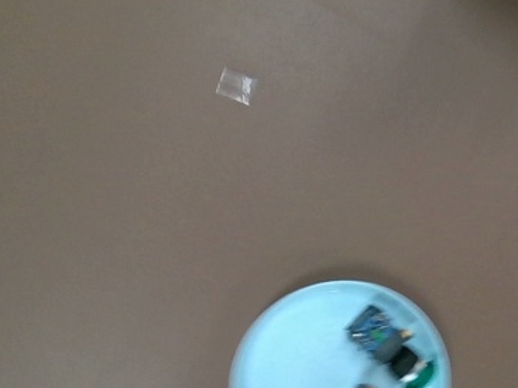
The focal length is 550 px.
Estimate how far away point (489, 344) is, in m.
0.489
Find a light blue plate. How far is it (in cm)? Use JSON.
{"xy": [297, 371], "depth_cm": 47.2}
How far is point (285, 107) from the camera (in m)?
0.456
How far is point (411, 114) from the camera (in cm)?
46.7
